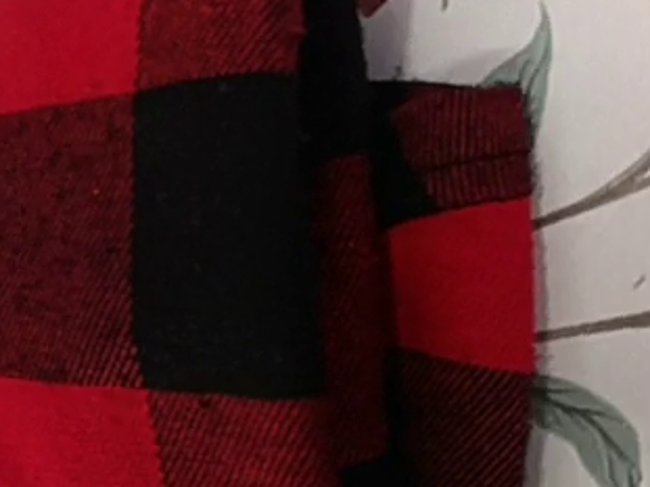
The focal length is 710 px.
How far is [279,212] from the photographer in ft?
0.277

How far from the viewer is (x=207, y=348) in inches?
3.36

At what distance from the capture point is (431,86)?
97 mm

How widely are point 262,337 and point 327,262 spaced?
1.4 cm

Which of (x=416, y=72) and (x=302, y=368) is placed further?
(x=416, y=72)

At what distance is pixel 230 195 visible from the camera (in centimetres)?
8.5

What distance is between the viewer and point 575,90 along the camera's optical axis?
0.093 meters

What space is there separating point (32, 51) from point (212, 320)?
0.051 meters

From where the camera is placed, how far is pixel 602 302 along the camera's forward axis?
0.297ft

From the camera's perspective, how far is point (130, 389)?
8.8 centimetres

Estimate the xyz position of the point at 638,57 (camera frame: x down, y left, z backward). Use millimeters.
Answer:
(-26, -42, -89)

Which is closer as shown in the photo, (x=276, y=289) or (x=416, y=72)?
(x=276, y=289)

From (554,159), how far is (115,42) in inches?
2.46

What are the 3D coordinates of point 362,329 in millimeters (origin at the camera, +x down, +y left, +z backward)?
(11, -5, -91)

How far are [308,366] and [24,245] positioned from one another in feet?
0.146

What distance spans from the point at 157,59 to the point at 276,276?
33 millimetres

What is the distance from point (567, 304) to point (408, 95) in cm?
3.6

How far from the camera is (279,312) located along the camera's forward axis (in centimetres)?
8.4

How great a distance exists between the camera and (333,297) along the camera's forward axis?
3.56 inches

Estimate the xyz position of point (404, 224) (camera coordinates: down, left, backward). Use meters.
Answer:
(-0.003, -0.011, -0.095)
